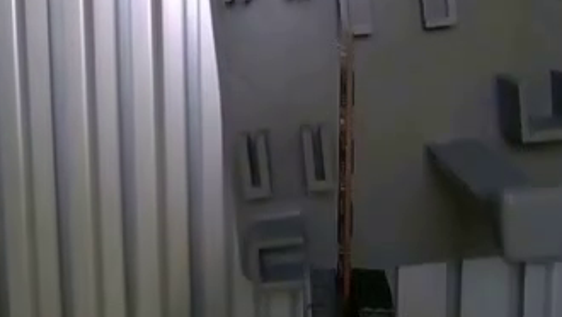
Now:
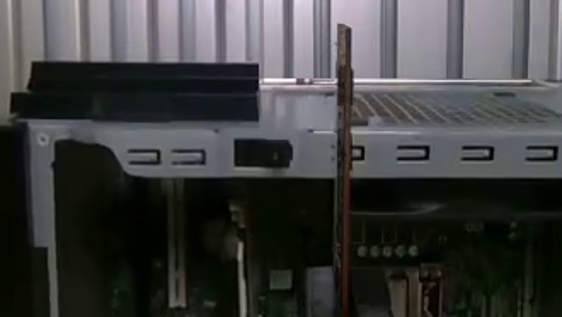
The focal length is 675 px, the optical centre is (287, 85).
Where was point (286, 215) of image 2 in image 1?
out of view
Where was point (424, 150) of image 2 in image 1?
out of view
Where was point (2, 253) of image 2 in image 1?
out of view
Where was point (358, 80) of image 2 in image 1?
out of view
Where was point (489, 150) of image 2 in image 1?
out of view
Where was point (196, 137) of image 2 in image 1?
out of view
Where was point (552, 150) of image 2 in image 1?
out of view
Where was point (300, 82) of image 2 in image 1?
out of view
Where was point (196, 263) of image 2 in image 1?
out of view
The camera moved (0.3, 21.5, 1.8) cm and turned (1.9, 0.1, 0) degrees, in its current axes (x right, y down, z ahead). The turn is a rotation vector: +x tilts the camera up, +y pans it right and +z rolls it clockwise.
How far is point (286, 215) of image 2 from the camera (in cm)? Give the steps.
Match in image 1: out of view, so can't triangulate
Estimated depth ≈ 39.3 cm
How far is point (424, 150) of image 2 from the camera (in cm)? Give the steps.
Match in image 1: out of view, so can't triangulate
Estimated depth ≈ 22.9 cm
